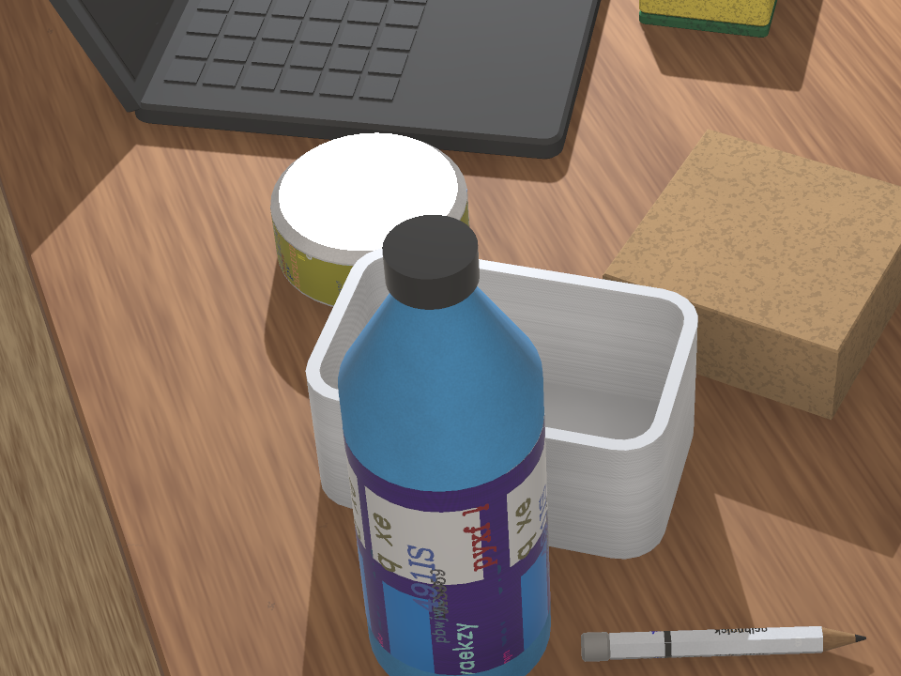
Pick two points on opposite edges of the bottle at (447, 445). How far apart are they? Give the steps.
Real size ≈ 6.6 cm
Endpoints: (345, 449), (544, 443)
Size in pixels = sqrt((544 - 345)^2 + (449 - 443)^2) = 199 px
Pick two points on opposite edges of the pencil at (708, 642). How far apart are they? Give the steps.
Real size ≈ 10.3 cm
Endpoints: (581, 647), (865, 636)
Size in pixels = sqrt((865 - 581)^2 + (647 - 636)^2) = 284 px
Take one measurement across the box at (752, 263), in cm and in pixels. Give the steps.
Real size ≈ 11.1 cm
Endpoints: (640, 225), (893, 312)
Size in pixels = sqrt((893 - 640)^2 + (312 - 225)^2) = 268 px
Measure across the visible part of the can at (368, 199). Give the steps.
Real size ≈ 8.5 cm
Endpoints: (277, 255), (445, 154)
Size in pixels = sqrt((445 - 277)^2 + (255 - 154)^2) = 196 px
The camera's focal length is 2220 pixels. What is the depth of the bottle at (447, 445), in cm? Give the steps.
Distance = focal length * real size / size in pixels = 2220 * 6.6 / 199 = 73.6 cm
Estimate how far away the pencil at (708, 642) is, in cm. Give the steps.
Distance = focal length * real size / size in pixels = 2220 * 10.3 / 284 = 80.5 cm
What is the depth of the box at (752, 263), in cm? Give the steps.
Distance = focal length * real size / size in pixels = 2220 * 11.1 / 268 = 91.9 cm
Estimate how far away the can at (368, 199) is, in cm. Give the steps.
Distance = focal length * real size / size in pixels = 2220 * 8.5 / 196 = 96.3 cm
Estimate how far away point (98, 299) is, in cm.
96.3
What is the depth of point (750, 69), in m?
1.053
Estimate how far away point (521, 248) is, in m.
0.972
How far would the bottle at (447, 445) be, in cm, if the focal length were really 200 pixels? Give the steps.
Distance = focal length * real size / size in pixels = 200 * 6.6 / 199 = 6.6 cm
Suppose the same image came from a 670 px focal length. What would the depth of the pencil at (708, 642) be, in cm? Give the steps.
Distance = focal length * real size / size in pixels = 670 * 10.3 / 284 = 24.3 cm
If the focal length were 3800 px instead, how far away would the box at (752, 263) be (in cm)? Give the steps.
Distance = focal length * real size / size in pixels = 3800 * 11.1 / 268 = 157.4 cm
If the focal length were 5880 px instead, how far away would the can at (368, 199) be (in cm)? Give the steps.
Distance = focal length * real size / size in pixels = 5880 * 8.5 / 196 = 255.0 cm
